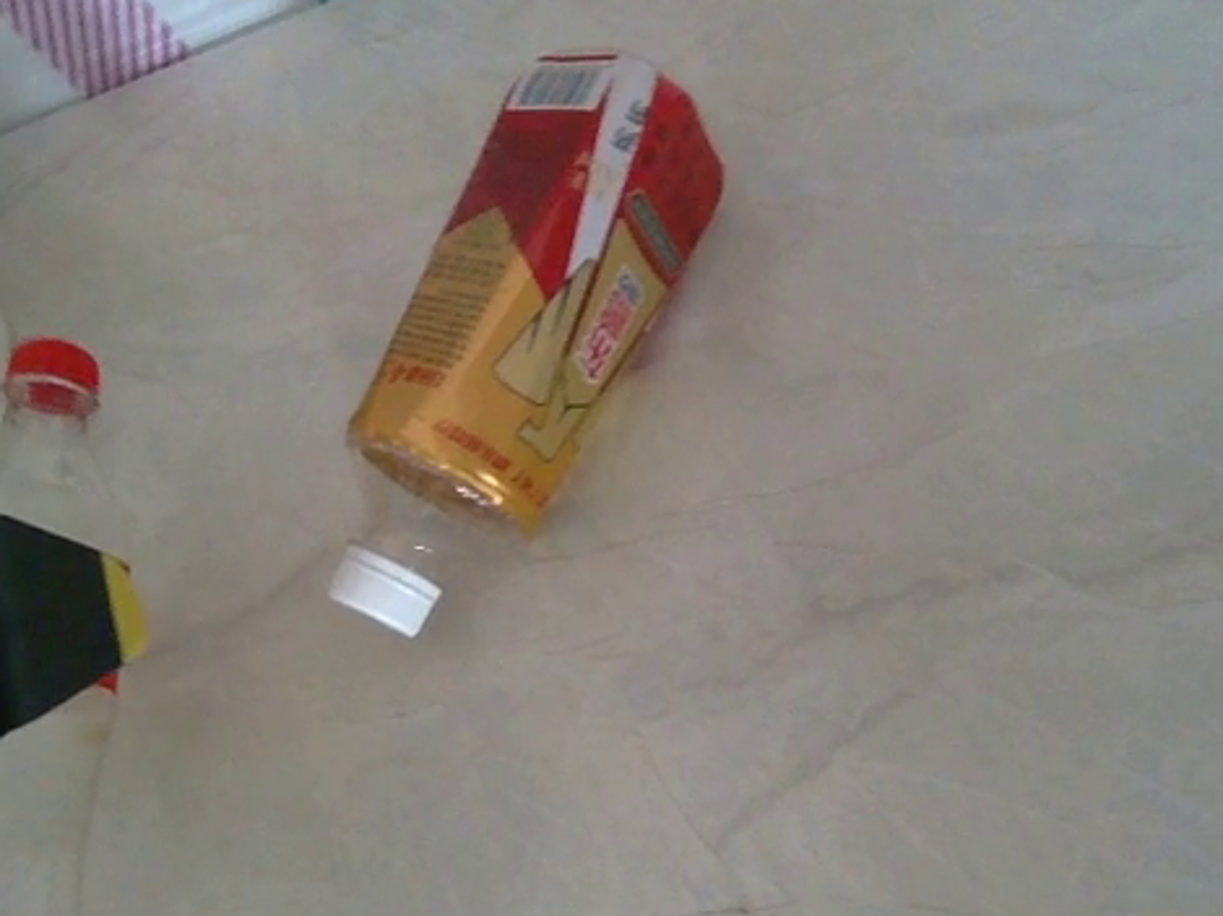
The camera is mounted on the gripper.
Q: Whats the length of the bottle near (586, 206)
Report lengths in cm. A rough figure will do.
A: I make the bottle near (586, 206) about 18 centimeters.
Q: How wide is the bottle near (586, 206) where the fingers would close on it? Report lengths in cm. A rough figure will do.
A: My estimate is 6 centimeters.
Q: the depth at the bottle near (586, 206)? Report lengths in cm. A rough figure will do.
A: 29 centimeters or so.
